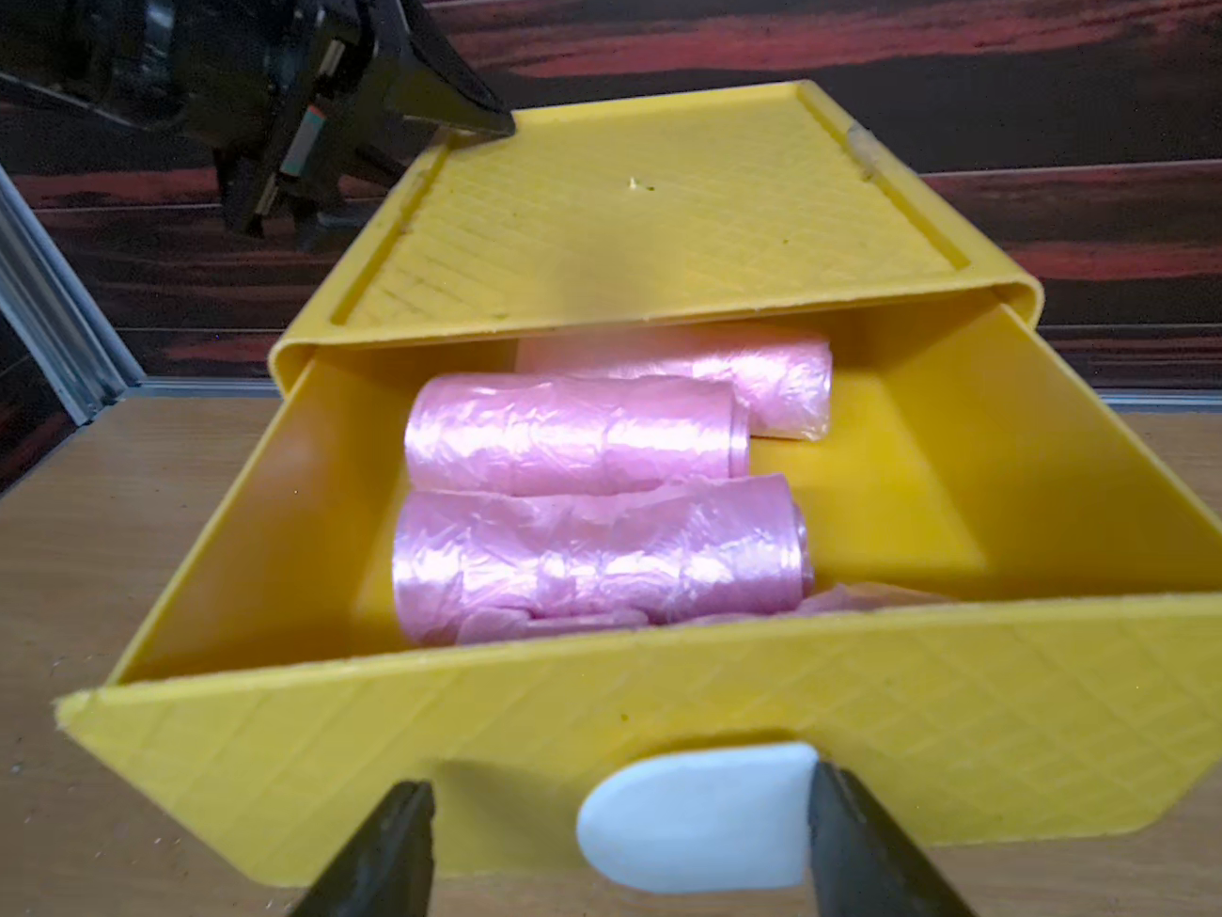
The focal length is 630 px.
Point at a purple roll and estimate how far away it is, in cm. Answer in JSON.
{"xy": [673, 554], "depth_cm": 13.2}
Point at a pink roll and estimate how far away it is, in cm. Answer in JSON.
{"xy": [529, 436], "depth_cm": 16.2}
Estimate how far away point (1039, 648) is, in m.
0.089
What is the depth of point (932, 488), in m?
0.182
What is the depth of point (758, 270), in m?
0.169
